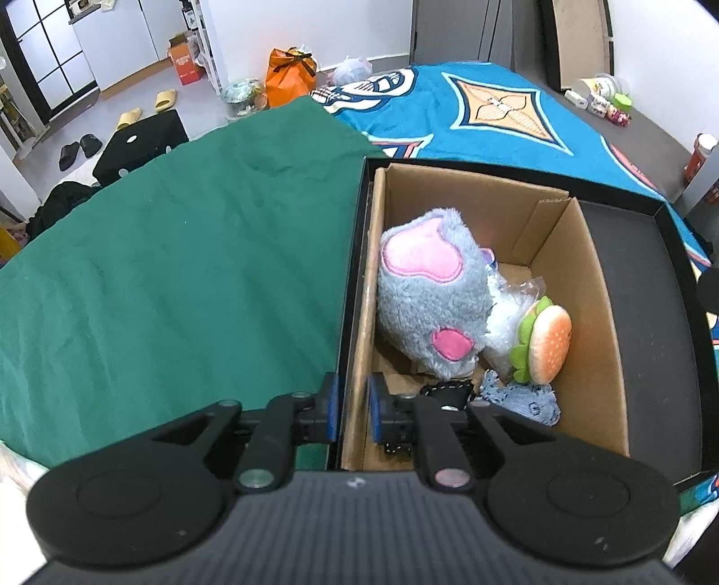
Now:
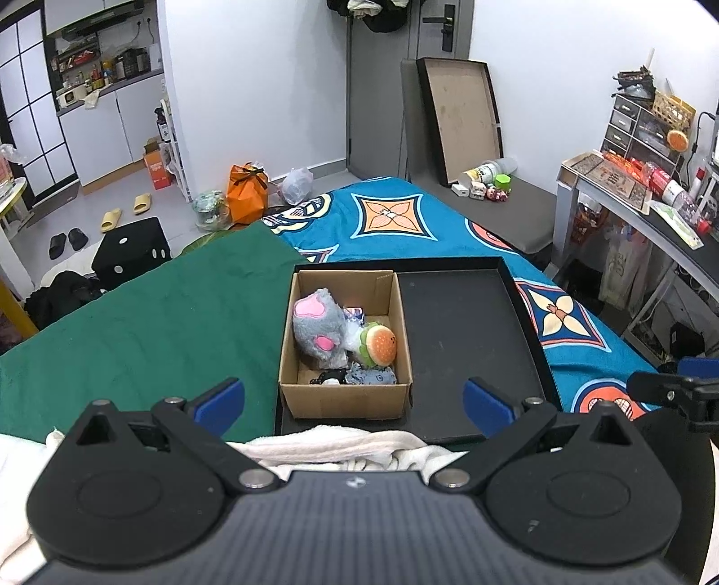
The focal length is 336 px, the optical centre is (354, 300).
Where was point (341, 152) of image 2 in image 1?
[405, 47]
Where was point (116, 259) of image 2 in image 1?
[121, 161]
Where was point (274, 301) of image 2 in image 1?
[325, 214]
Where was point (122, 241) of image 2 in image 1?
[131, 139]
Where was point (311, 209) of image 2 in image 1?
[385, 85]
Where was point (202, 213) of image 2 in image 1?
[233, 104]
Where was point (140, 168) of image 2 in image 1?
[167, 67]
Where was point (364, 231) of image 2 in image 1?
[469, 121]
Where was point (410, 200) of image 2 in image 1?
[526, 95]
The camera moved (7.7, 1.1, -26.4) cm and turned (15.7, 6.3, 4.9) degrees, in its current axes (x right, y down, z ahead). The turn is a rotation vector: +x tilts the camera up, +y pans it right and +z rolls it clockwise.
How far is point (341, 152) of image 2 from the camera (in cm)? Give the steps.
In image 1: (405, 47)
Lens distortion: too large to triangulate
Depth by eye ≈ 190.5 cm
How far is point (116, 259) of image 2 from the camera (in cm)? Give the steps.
In image 1: (121, 161)
Lens distortion: too large to triangulate
Depth by eye ≈ 105.4 cm
